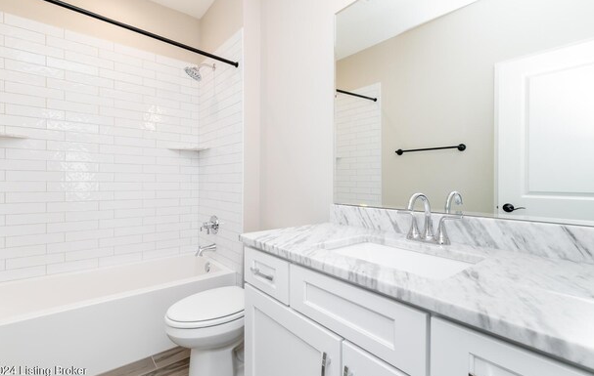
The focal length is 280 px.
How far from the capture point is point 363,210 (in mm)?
1390

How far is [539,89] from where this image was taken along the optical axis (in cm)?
91

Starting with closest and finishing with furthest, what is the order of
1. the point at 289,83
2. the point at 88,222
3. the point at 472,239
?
the point at 472,239 < the point at 289,83 < the point at 88,222

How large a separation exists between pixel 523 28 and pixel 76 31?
110 inches

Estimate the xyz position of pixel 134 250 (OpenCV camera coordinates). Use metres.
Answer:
(-1.39, 0.54, 2.37)

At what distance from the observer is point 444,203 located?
3.68 feet

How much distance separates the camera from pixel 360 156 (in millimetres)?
1485

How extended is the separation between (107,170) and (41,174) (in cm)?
40

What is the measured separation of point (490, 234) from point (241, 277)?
160 cm

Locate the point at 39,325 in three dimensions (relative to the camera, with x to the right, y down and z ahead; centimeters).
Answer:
(-135, 72, 144)

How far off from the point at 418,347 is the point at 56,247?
8.24 ft

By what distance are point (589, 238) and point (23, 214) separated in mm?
2969

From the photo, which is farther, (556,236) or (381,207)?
(381,207)

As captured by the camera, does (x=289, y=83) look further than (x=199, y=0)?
No

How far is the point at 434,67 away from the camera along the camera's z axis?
1185 millimetres

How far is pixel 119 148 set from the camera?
2.31 metres

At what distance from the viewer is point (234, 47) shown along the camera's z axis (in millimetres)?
2156

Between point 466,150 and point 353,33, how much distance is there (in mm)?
843

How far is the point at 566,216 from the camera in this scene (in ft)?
2.80

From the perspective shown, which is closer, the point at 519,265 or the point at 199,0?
the point at 519,265

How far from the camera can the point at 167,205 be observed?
8.38ft

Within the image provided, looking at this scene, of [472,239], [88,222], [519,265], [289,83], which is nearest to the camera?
[519,265]

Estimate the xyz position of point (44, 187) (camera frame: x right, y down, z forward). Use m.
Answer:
(-1.83, -0.01, 2.01)
